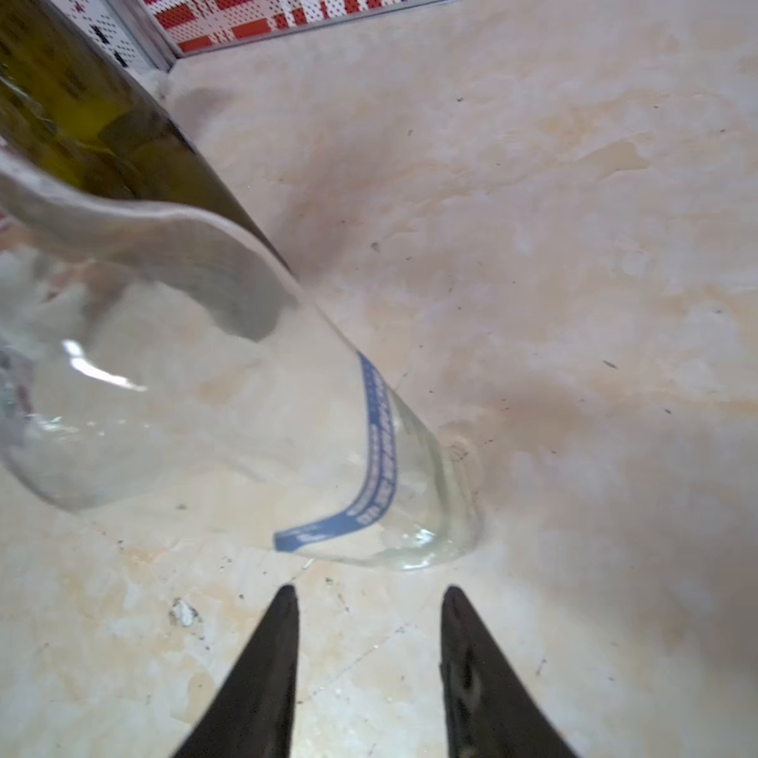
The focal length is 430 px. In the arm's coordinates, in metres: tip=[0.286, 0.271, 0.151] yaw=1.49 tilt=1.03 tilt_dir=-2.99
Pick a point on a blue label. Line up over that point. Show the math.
Blue label: pixel (375, 498)
Going straight down, the gripper lands at: (465, 626)
Error right in the image ≈ -0.001 m
Error up in the image ≈ 0.028 m
Image right, in the arm's axes = (cos(yaw), sin(yaw)) = (cos(1.49), sin(1.49)) = (0.081, 0.997)
Image up, in the arm's axes = (-sin(yaw), cos(yaw)) = (-0.997, 0.081)
Move = error right * image right + error up * image up = -0.001 * (0.081, 0.997) + 0.028 * (-0.997, 0.081) = (-0.028, 0.001) m
New position = tip + move = (0.286, 0.271) + (-0.028, 0.001) = (0.258, 0.272) m
Length of the move = sqrt((-0.028)^2 + 0.001^2) = 0.028 m
Lined up to begin with (within 0.02 m)? 0.028 >= 0.02, so no
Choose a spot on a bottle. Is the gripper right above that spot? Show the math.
Bottle: pixel (59, 101)
Going straight down, the gripper lands at: (465, 626)
Error right in the image ≈ -0.129 m
Error up in the image ≈ 0.188 m
Image right, in the arm's axes = (cos(yaw), sin(yaw)) = (cos(1.49), sin(1.49)) = (0.081, 0.997)
Image up, in the arm's axes = (-sin(yaw), cos(yaw)) = (-0.997, 0.081)
Move = error right * image right + error up * image up = -0.129 * (0.081, 0.997) + 0.188 * (-0.997, 0.081) = (-0.198, -0.113) m
New position = tip + move = (0.286, 0.271) + (-0.198, -0.113) = (0.088, 0.158) m
Length of the move = sqrt((-0.198)^2 + (-0.113)^2) = 0.228 m
Lined up (within 0.02 m)? 0.228 >= 0.02, so no
